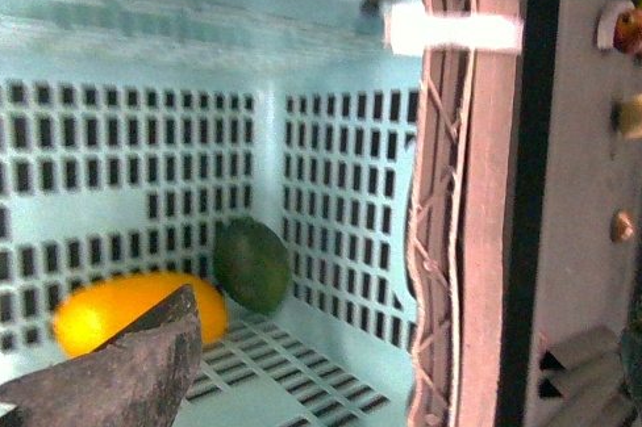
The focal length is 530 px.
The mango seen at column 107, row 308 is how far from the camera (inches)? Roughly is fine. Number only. 14
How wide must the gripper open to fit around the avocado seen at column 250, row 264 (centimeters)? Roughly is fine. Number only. 6
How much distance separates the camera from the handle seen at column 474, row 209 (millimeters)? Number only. 140
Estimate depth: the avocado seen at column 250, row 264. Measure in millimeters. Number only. 402
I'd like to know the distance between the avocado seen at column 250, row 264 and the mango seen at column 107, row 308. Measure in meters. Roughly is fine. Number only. 0.10
